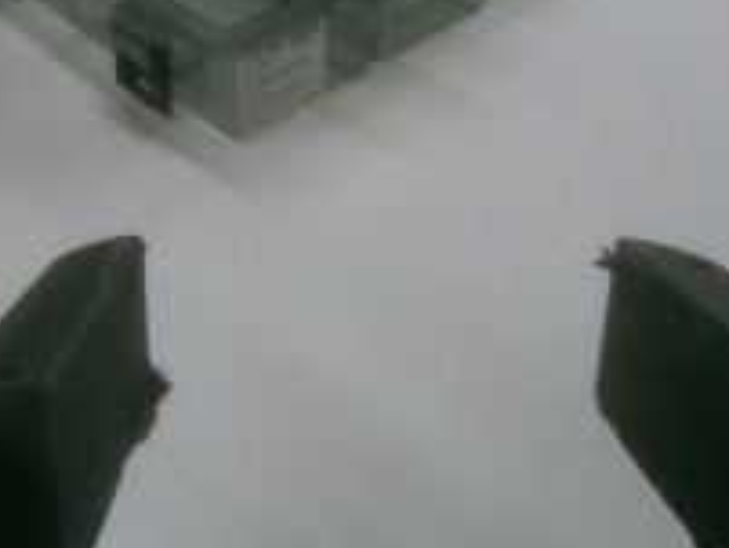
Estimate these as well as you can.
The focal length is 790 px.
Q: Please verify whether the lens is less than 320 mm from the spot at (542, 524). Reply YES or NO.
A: YES
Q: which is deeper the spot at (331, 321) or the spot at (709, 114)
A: The spot at (709, 114)
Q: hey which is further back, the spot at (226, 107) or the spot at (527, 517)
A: The spot at (226, 107)
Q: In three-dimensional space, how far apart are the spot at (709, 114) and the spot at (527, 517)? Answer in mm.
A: 163 mm
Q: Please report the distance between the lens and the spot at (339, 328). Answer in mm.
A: 207 mm
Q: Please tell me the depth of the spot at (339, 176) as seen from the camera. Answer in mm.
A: 245 mm
